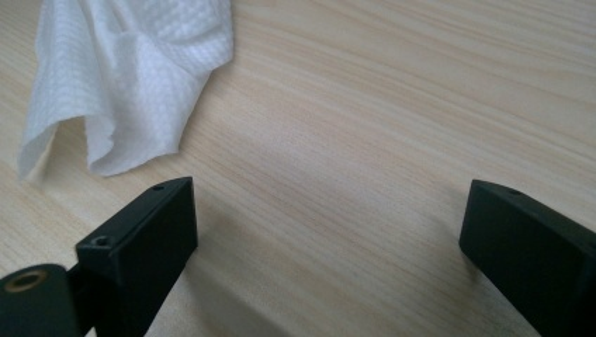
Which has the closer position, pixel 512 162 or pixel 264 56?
pixel 512 162

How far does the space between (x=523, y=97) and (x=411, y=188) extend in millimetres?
70

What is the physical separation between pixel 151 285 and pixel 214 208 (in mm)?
41

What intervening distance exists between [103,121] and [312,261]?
8.1cm

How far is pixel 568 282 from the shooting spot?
0.189ft

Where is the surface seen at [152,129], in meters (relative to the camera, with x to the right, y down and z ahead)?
(-0.052, -0.014, 0.110)

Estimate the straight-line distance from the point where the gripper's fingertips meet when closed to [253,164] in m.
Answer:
0.027

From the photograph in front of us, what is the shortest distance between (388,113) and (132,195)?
10.2 cm

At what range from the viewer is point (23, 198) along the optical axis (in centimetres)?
10.6

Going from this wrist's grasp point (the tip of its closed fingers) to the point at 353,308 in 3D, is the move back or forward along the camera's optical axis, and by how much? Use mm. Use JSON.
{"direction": "back", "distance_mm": 21}

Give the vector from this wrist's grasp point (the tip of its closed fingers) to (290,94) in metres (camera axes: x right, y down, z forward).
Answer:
(-0.012, -0.040, 0.016)

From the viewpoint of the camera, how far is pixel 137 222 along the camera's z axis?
2.45 inches

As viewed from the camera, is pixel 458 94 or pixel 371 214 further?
pixel 458 94

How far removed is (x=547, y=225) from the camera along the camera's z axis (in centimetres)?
6.2

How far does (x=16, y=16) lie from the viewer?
150mm

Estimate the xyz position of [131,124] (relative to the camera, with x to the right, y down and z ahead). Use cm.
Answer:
(-6.0, -1.7, 11.1)

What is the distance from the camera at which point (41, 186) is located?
109mm

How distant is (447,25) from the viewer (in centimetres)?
15.0

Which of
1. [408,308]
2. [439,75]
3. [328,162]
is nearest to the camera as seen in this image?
[408,308]

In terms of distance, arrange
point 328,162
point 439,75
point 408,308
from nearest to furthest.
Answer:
point 408,308
point 328,162
point 439,75

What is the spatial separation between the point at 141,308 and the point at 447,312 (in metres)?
0.084

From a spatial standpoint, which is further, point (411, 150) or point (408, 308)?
point (411, 150)

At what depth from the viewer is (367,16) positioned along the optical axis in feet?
0.499

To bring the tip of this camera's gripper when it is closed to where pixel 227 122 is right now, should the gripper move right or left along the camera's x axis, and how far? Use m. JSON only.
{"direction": "left", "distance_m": 0.037}

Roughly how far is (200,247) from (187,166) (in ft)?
0.102

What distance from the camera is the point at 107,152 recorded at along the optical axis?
0.344ft

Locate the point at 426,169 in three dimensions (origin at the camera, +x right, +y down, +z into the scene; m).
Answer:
(0.048, 0.000, 0.113)
